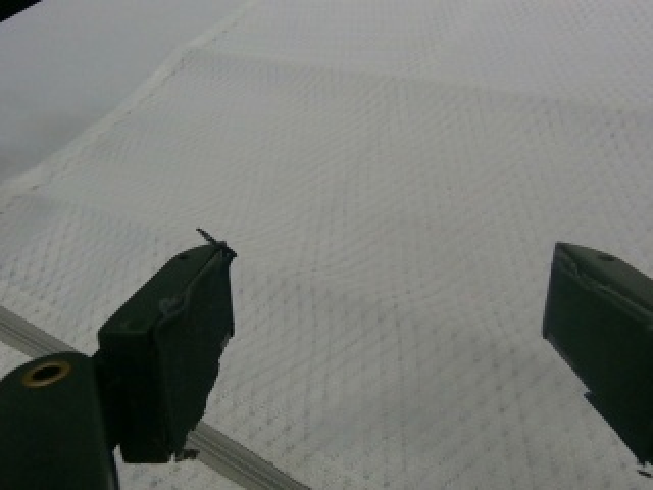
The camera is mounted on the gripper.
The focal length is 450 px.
what is distance of point (588, 290) to the camera
Answer:
7.9 cm.
Less than 11 cm between the lens and point (500, 423)? True or false?
Answer:
False.
Tell me if point (68, 80) is farther away than point (270, 272). True or false?
Answer:
True.
Give me the range from the camera to point (262, 192).
Answer:
24.3 cm.
Is point (254, 229) nearer to the point the photo was taken from than point (152, 405)? True or false?
Answer:
False.
